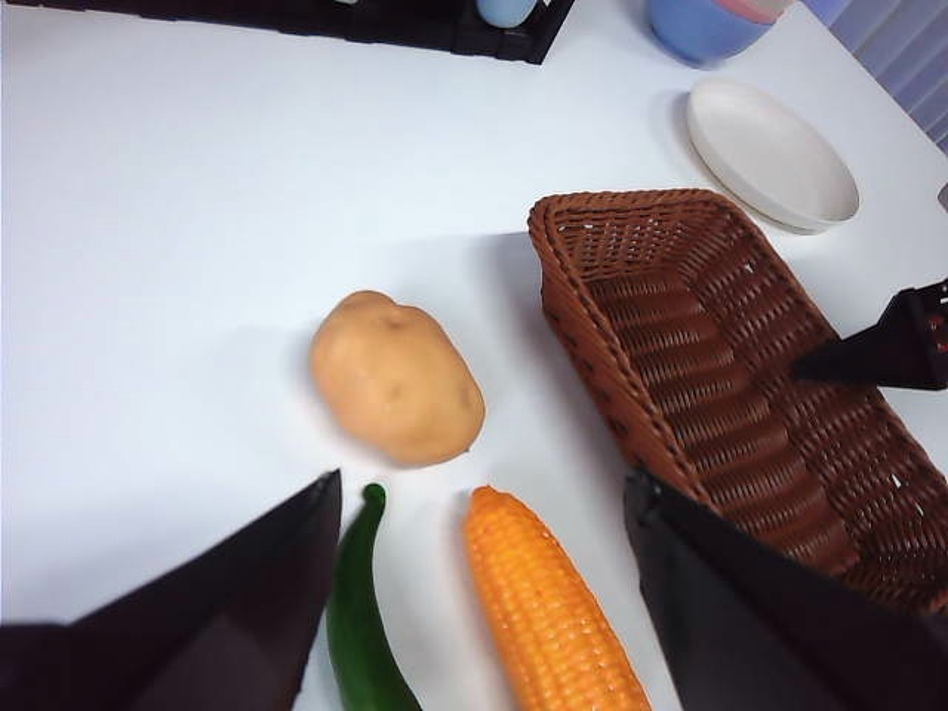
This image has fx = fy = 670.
Gripper needs to face the corn at x=565, y=659. What's the shift across and up/down in cm?
Right by 3.1 cm / down by 12.8 cm
How far in front of the end effector tip, along its axis, is the basket at x=683, y=322 in cm?
About 32.0 cm
Lateral offset, tool tip to the basket at x=683, y=322 in cm?
Right by 13.4 cm
How far ahead along the tool axis is the corn at x=565, y=659 from the TCP in cm?
About 8.6 cm
how much distance between gripper fingers and the potato at x=390, y=374
I need it in cm.
About 17.3 cm
